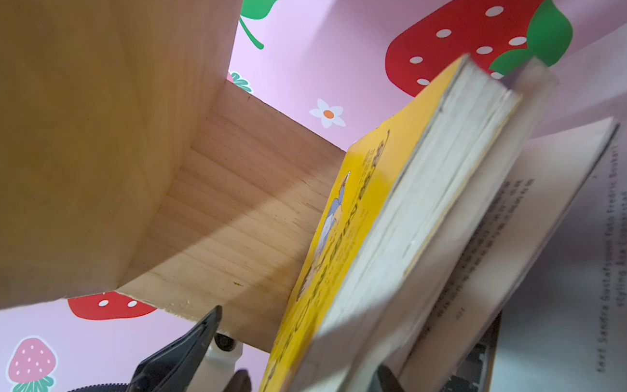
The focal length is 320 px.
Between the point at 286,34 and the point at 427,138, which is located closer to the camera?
the point at 427,138

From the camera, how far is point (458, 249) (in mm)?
94

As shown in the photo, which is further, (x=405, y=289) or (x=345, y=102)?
(x=345, y=102)

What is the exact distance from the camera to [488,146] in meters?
0.09

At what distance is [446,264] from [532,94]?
0.158 ft

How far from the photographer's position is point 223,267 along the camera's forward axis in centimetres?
25.3

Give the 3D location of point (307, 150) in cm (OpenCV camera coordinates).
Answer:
(-0.6, -4.1, 31.6)

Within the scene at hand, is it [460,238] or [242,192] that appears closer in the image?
[460,238]

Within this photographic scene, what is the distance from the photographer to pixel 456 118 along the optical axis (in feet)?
0.28

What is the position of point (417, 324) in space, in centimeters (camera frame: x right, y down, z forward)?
(3.1, 3.6, 9.7)

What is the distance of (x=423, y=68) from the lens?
15.86 inches

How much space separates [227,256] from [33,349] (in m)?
0.54

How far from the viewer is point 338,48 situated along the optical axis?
424mm

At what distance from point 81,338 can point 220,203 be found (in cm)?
50.6

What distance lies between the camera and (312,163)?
1.029 ft

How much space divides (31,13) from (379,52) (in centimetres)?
39.6

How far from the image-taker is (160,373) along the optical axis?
204 mm
